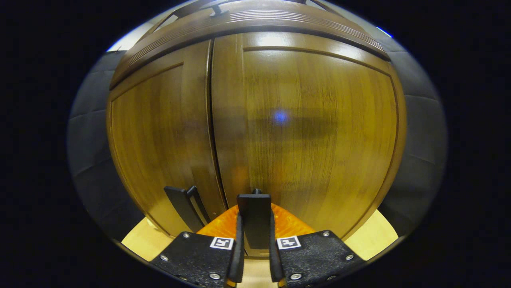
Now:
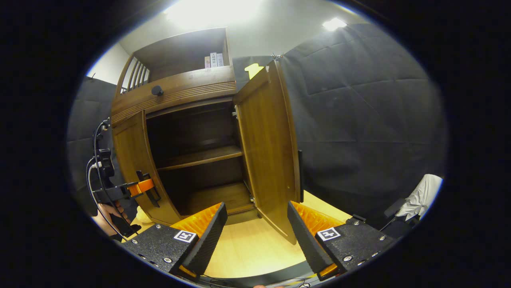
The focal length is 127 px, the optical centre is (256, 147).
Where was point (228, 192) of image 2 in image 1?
hidden
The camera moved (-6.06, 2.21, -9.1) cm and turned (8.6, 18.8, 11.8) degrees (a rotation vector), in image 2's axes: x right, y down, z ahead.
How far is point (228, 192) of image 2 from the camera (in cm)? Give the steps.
Match in image 1: hidden, so can't triangulate
Estimated depth ≈ 66.8 cm
